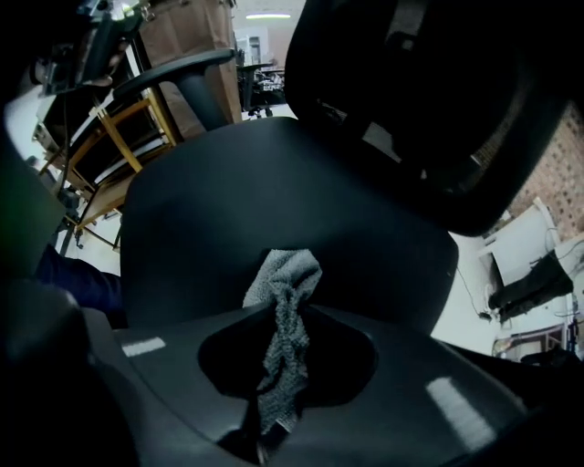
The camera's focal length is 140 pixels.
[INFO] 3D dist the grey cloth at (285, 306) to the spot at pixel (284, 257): 39 millimetres
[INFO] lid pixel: not in this picture
